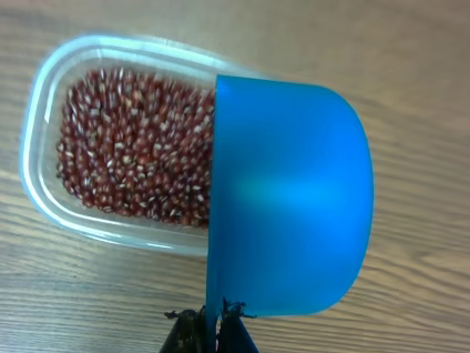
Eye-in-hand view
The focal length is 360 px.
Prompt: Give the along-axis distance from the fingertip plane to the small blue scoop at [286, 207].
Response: Something like 1.5 centimetres.

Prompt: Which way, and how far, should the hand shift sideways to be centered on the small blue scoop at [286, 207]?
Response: Maybe 1.8 centimetres to the right.

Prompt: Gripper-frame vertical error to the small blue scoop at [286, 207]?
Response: 2.9 centimetres up.

